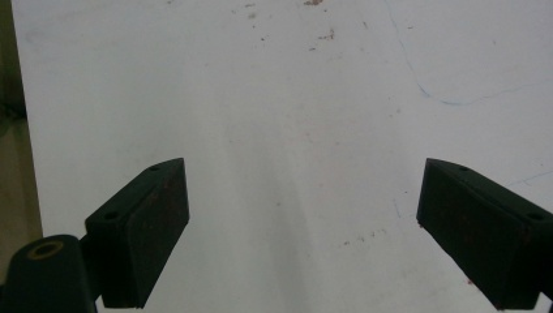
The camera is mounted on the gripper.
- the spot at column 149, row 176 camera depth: 83mm
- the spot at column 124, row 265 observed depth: 64mm
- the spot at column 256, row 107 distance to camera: 220mm
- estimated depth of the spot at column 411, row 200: 214mm
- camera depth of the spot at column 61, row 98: 214mm
